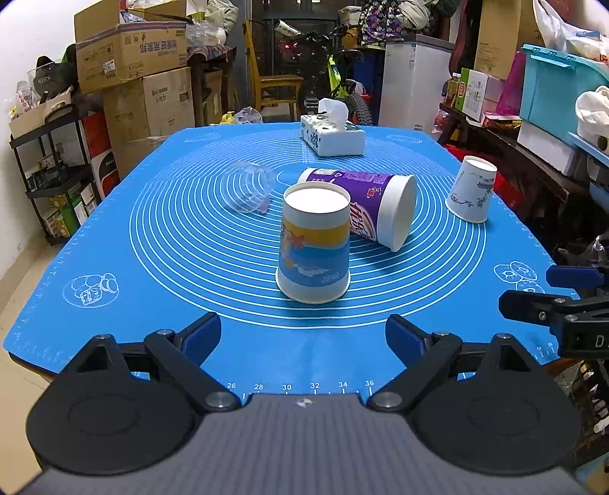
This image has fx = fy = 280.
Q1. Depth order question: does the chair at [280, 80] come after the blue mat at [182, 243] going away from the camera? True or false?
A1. True.

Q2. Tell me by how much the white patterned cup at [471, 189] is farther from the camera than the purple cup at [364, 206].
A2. 2.3 inches.

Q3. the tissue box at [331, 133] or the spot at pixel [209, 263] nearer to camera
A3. The spot at pixel [209, 263].

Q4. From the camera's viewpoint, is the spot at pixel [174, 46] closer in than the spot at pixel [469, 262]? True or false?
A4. False.

